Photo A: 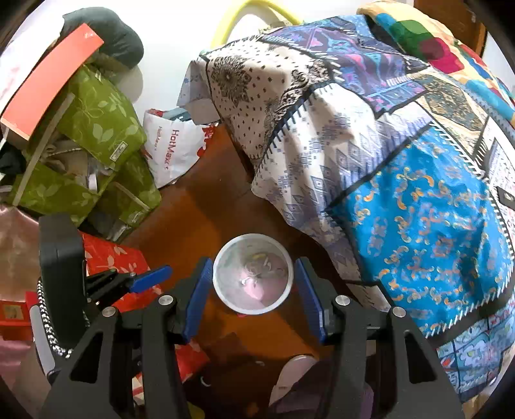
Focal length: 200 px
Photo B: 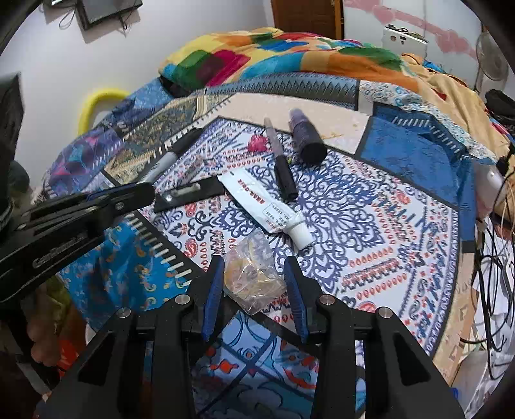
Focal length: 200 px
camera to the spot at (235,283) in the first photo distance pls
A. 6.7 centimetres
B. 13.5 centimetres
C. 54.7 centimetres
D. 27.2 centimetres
C. 54.7 centimetres
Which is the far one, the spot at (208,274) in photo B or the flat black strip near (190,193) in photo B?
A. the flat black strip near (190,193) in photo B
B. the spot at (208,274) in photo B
A. the flat black strip near (190,193) in photo B
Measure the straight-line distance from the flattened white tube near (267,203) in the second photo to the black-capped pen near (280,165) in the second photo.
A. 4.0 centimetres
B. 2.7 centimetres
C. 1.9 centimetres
A. 4.0 centimetres
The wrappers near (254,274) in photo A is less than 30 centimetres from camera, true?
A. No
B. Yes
A. No
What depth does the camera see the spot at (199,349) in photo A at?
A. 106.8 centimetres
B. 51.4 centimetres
B. 51.4 centimetres
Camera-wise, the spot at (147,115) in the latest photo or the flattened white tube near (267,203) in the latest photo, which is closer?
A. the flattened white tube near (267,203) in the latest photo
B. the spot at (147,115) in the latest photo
A. the flattened white tube near (267,203) in the latest photo
